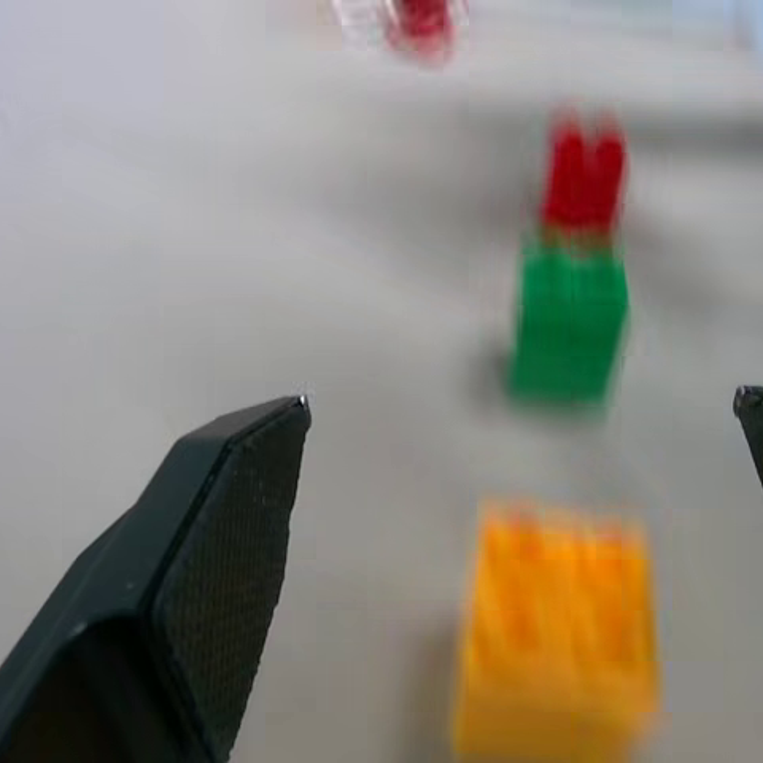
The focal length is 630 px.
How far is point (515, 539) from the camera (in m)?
0.120
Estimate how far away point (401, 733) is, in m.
0.116
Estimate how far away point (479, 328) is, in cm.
21.7
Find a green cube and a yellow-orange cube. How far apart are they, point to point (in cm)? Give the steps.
Green cube: pixel (571, 317), depth ≈ 17.4 cm
Yellow-orange cube: pixel (557, 636), depth ≈ 10.6 cm
Offset in the image plane ≈ 6.3 cm
Depth offset = 17.4 - 10.6 = 6.8 cm
Distance = √(offset in the image plane² + depth offset²) = √(6.3² + 6.8²) = 9.3 cm
